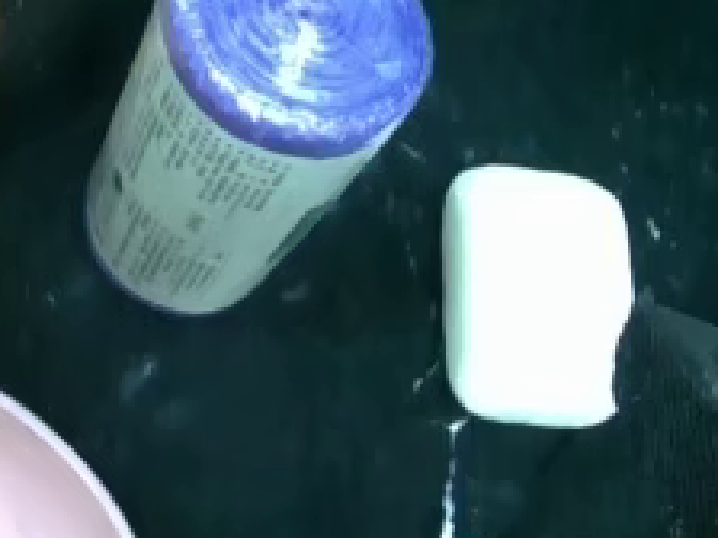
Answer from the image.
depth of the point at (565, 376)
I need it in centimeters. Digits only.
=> 35
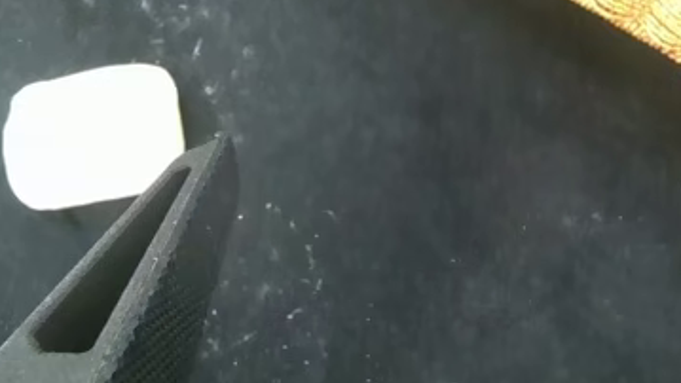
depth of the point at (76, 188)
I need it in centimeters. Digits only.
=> 31
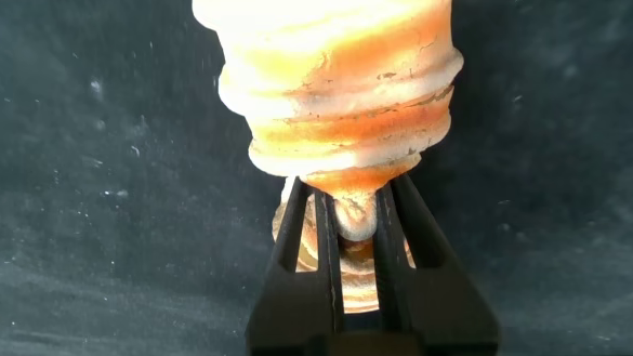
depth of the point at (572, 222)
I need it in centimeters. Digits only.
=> 15
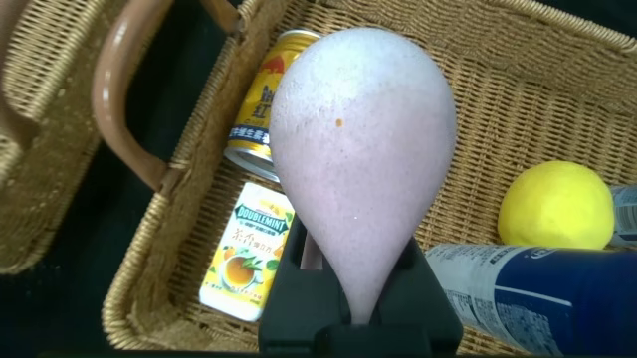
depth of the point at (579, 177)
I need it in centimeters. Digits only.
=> 21
